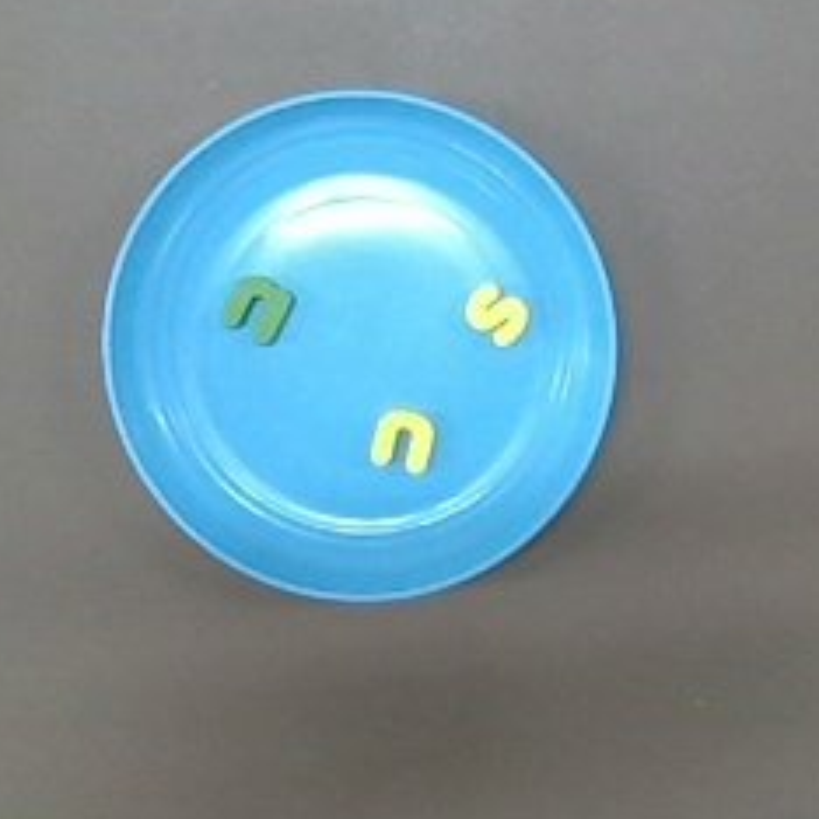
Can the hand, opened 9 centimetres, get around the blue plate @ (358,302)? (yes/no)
No.
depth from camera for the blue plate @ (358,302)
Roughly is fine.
0.54 metres.
